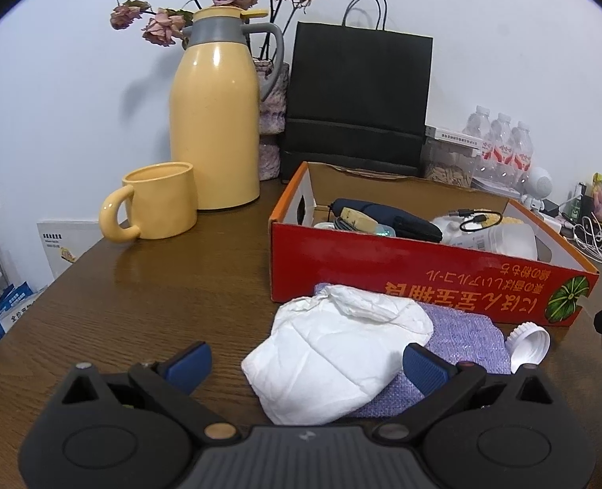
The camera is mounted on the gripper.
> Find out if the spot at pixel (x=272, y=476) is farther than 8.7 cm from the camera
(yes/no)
no
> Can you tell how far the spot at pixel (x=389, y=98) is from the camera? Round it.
The spot at pixel (x=389, y=98) sits about 47 cm away.
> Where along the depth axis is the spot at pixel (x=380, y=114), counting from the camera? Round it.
Its depth is about 49 cm.
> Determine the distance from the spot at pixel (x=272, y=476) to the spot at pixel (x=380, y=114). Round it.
Around 55 cm.
